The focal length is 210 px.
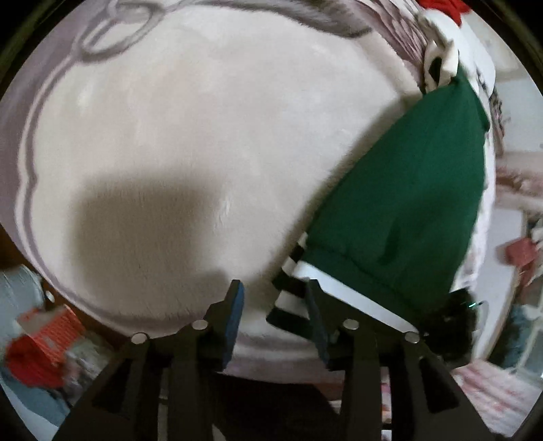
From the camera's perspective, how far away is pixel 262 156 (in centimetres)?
10.9

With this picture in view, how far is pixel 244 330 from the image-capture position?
5.05 inches

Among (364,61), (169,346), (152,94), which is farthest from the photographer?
(364,61)

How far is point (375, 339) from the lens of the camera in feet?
0.204

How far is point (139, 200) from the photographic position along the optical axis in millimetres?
94

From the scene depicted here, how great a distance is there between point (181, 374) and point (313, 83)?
0.161 m

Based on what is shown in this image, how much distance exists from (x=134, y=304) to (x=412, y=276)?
7.53 inches

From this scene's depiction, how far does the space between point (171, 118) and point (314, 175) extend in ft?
0.291

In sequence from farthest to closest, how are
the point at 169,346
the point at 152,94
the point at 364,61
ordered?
1. the point at 364,61
2. the point at 152,94
3. the point at 169,346

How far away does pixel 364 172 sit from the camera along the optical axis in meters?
0.122

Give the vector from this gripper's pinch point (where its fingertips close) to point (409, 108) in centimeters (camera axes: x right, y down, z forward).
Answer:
(12.4, -14.6, 0.7)

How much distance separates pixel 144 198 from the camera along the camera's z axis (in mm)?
95

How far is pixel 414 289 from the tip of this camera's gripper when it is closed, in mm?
110

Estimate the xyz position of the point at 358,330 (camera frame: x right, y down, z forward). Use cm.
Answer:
(3.1, 3.8, 6.7)

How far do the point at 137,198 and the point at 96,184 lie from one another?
0.029 metres

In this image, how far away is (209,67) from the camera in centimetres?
8.9

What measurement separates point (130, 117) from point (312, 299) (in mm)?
137

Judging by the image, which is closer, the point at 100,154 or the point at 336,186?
the point at 100,154

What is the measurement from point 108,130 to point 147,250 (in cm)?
7.3

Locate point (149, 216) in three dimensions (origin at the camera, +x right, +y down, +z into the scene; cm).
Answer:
(-6.6, -0.7, 9.8)

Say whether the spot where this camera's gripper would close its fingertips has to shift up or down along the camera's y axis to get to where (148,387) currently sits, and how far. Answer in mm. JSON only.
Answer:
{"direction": "down", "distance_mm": 19}

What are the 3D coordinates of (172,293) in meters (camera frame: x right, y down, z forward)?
(-0.059, 0.037, 0.108)

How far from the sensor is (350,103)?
4.74 inches

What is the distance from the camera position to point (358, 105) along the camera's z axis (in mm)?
123

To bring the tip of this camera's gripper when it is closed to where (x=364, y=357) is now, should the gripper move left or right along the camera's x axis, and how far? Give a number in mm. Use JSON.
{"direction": "right", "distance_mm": 30}

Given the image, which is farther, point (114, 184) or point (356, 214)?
point (356, 214)

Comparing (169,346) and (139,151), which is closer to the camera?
(169,346)
